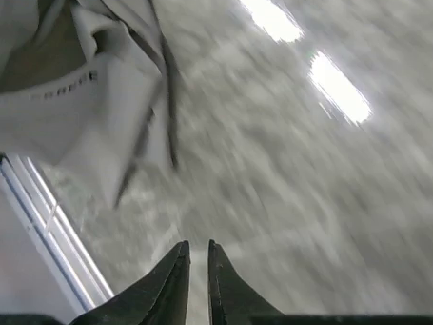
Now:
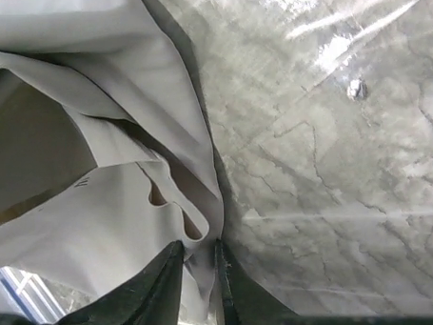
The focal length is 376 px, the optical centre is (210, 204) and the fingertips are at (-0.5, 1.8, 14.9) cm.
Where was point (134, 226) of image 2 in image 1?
[116, 121]
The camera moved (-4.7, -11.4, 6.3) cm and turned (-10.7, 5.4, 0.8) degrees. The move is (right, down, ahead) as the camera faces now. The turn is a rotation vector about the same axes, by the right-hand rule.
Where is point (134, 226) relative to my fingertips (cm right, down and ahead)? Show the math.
Same point in image 1: (116, 121)
Lens distortion: small
With the camera's turn undone = (116, 121) rotated by (10.7, -5.4, -0.8) degrees = (68, 41)
Shift in y = 41 - 226 = -185 px
Pixels from centre = 41 - 204 = -163 px
Depth = (focal length * move down - pixels from centre * move ahead) / shift = (376 * (-11.4) - (-163) * 6.3) / (-185) = (-4286.4 - (-1026.9)) / (-185) = -3259.5 / (-185) = 17.6 cm
Right of the camera = (x - centre x) * depth / focal length = (134 - 210) * 17.6 / 376 = -3.6 cm
Down from the camera = (y - centre y) * depth / focal length = (226 - 204) * 17.6 / 376 = 1.0 cm
Offset = (right, down, depth) - fingertips = (-3.6, 1.0, 17.6) - (-0.5, 1.8, 14.9) = (-3.1, -0.8, 2.7) cm
Between the fingers? no
